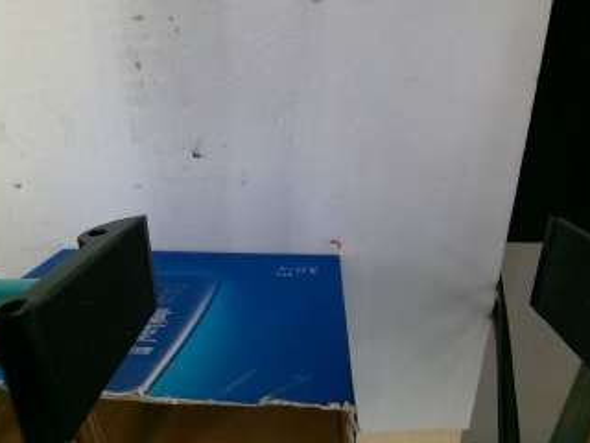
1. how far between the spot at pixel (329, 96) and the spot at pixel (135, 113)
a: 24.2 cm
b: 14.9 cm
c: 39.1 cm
b
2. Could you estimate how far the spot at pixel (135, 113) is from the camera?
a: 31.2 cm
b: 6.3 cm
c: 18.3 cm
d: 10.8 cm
a
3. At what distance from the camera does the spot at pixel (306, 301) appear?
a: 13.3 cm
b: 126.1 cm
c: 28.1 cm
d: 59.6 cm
c
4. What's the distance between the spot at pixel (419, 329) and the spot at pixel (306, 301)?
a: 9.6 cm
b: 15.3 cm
b
